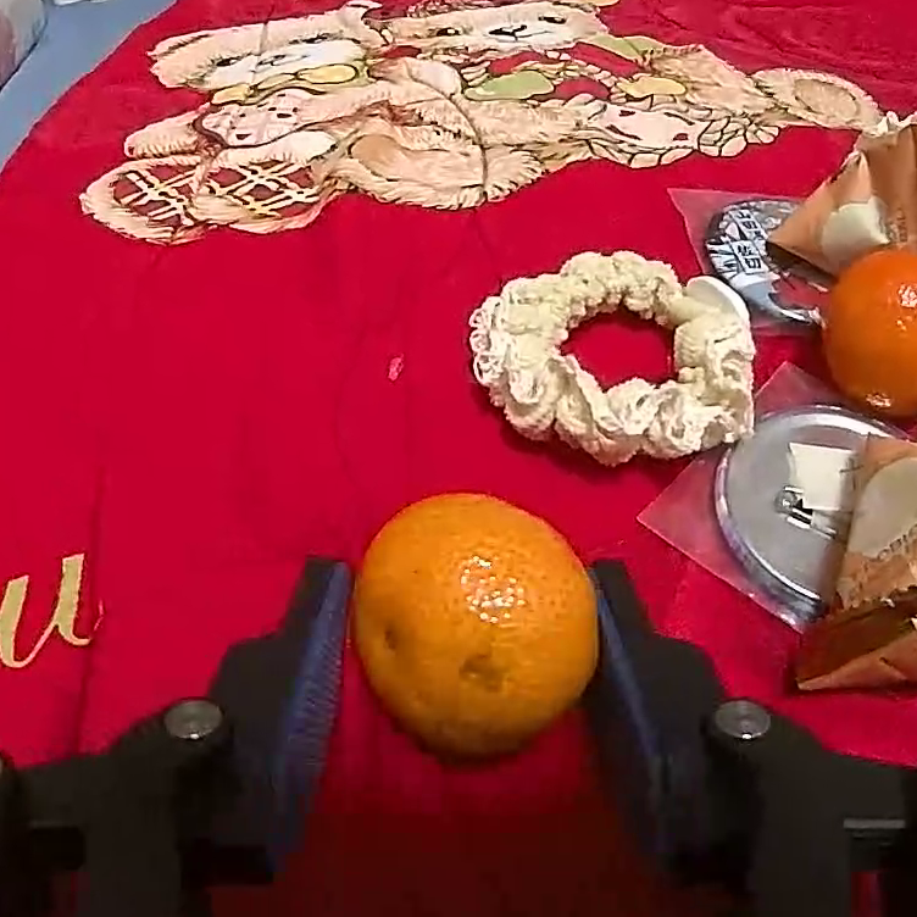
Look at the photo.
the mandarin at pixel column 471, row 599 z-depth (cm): 9.5
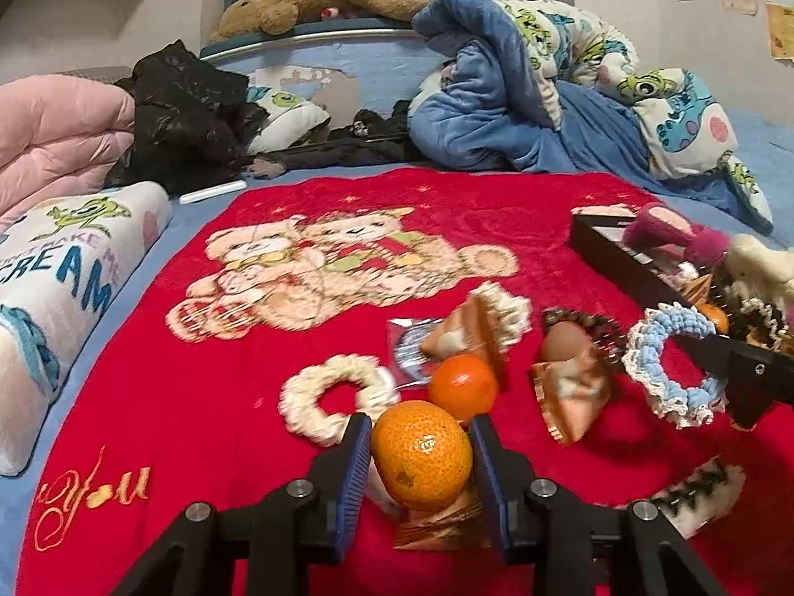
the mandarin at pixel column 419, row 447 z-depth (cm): 10.1
